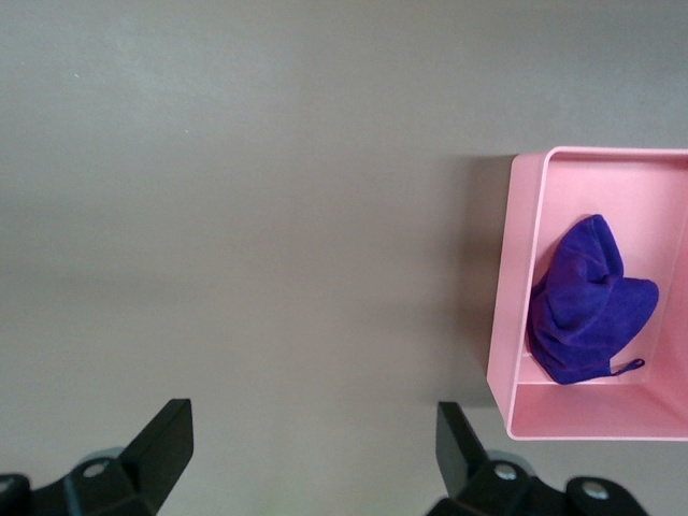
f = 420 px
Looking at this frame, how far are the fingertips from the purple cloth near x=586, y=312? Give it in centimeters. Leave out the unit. 42
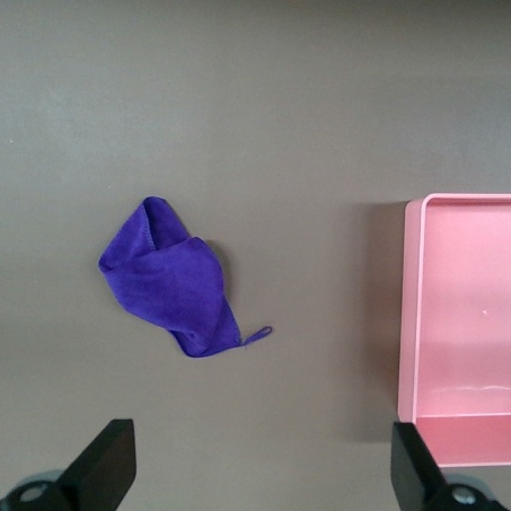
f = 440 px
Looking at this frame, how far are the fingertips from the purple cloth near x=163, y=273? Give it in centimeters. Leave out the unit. 40
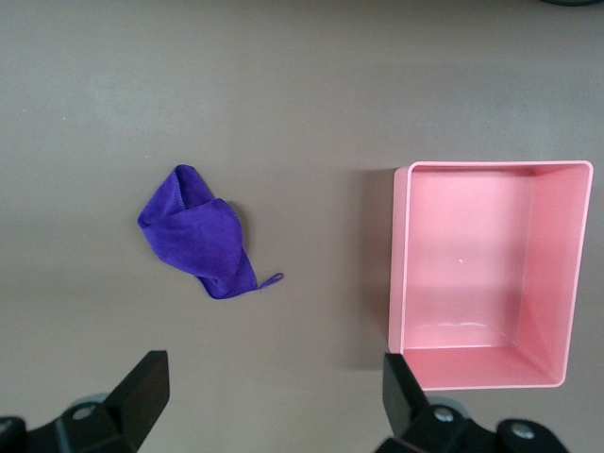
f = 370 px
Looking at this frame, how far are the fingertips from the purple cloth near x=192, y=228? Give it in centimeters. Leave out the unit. 40
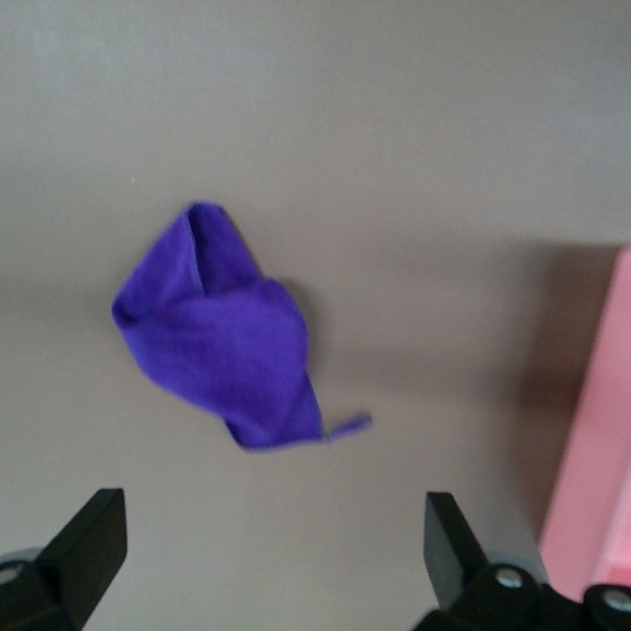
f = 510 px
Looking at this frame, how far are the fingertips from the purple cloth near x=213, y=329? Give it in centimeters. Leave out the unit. 23
